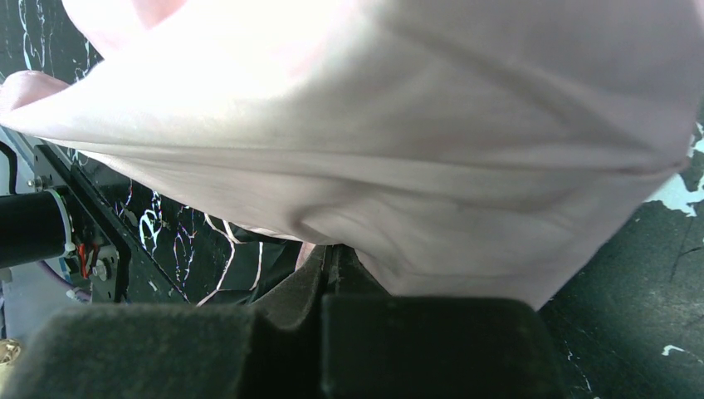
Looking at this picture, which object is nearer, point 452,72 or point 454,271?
point 452,72

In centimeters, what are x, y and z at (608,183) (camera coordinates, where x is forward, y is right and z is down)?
(9.6, 6.9, -0.5)

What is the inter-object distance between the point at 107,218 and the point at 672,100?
0.370 metres

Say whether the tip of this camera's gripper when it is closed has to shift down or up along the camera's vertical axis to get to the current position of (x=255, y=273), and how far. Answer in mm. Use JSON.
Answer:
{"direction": "down", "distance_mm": 20}

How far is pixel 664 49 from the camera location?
0.085 m

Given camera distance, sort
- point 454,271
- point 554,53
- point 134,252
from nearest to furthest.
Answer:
point 554,53
point 454,271
point 134,252

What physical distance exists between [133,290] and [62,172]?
5.85 inches

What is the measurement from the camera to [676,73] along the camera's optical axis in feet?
0.279

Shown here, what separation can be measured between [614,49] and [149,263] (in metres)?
0.302

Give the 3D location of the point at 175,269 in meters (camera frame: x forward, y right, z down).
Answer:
(0.246, -0.122, 0.046)

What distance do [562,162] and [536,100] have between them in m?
0.018

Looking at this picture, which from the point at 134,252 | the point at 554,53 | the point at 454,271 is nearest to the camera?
the point at 554,53

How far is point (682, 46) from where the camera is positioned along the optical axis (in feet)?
0.273

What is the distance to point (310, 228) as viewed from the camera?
142mm

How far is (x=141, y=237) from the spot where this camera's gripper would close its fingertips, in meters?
0.196

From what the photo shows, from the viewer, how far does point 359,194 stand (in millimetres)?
129

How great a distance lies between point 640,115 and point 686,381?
0.233ft

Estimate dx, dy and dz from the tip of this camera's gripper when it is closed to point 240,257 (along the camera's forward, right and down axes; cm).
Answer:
(5.0, -5.5, 1.2)

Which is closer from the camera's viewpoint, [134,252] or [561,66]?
[561,66]

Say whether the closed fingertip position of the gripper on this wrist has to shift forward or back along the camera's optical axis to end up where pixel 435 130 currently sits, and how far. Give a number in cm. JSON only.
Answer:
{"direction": "back", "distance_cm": 4.0}

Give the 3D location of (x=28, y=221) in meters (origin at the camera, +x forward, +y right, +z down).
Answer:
(0.301, -0.274, 0.016)

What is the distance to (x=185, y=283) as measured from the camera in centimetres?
24.2

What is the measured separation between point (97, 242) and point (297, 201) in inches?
10.72

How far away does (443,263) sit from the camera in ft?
0.410

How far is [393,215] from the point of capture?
12.7cm

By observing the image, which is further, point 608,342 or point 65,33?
point 65,33

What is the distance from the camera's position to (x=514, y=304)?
3.4cm
